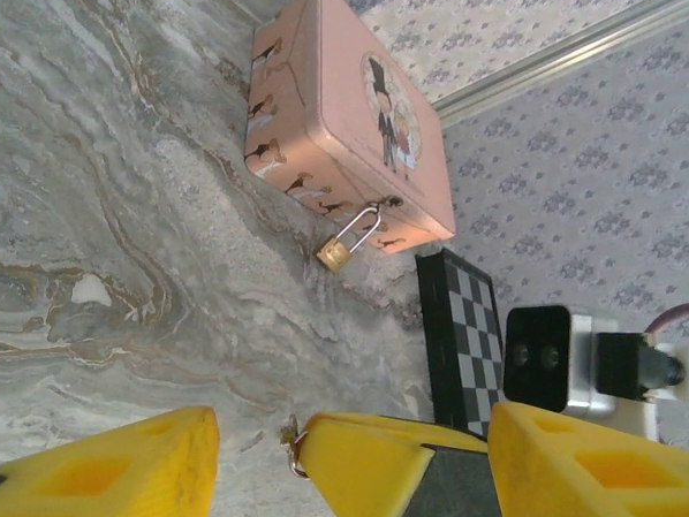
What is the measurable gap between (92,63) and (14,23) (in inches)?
1.69

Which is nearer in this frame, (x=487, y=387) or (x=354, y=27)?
(x=354, y=27)

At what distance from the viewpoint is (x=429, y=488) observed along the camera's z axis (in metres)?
0.118

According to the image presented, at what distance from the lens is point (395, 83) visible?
1.553 ft

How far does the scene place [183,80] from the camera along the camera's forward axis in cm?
34.4

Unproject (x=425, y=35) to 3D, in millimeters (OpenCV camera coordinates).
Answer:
(125, -343, 692)

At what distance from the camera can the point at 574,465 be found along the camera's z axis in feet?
0.215

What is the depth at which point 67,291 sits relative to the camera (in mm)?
237

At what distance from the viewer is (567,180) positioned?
2.358 ft

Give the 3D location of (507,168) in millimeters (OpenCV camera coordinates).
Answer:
(281, -154, 780)

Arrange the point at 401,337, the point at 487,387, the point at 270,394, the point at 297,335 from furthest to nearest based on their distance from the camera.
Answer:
the point at 487,387 → the point at 401,337 → the point at 297,335 → the point at 270,394

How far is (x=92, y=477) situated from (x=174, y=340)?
22.3cm

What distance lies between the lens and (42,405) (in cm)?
21.4

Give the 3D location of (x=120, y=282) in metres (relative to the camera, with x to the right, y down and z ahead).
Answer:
(-0.132, 0.014, 0.263)

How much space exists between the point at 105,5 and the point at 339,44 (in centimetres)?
18.1

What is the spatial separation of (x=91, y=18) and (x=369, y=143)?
0.219 meters

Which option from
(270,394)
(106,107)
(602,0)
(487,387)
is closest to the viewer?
(106,107)

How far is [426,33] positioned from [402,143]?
1.123ft

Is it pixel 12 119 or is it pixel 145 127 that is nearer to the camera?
pixel 12 119

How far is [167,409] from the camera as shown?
268 millimetres

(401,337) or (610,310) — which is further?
(610,310)

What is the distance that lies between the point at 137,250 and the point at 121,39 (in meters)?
0.149

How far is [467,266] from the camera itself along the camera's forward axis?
649mm
